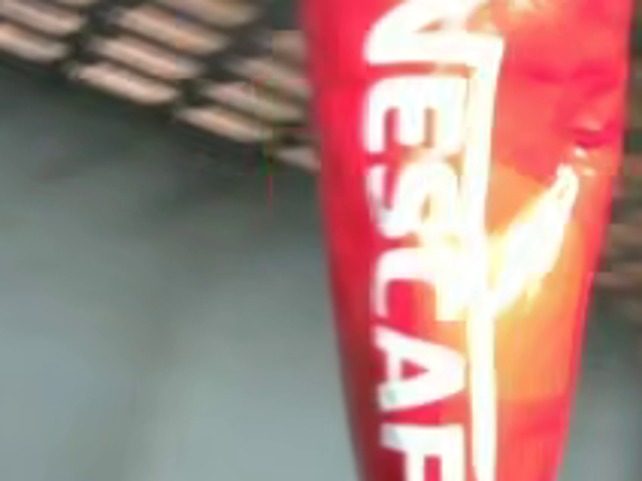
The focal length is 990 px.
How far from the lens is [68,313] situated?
347mm

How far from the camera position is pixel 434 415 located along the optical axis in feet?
0.245

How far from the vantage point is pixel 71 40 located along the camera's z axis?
0.319 metres

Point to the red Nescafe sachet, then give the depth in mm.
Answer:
(473, 243), 74 mm

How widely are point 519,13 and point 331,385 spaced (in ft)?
1.037

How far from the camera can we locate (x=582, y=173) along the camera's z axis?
0.076 meters

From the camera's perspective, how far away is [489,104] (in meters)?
0.074

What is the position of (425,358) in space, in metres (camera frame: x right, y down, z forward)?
(0.008, 0.009, 0.075)

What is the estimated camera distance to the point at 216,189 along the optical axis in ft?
1.223

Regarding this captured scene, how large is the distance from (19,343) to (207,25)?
124 millimetres

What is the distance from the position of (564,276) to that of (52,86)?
0.980 feet

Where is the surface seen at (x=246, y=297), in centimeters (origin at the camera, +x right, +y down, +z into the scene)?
(-2.6, 2.2, 37.2)

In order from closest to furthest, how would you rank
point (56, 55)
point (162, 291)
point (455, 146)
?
point (455, 146) < point (56, 55) < point (162, 291)

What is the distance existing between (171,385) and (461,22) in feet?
0.980

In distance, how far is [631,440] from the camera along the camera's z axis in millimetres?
435

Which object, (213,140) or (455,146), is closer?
(455,146)

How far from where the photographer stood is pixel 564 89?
7.5cm

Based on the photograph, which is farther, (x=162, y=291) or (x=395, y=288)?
(x=162, y=291)
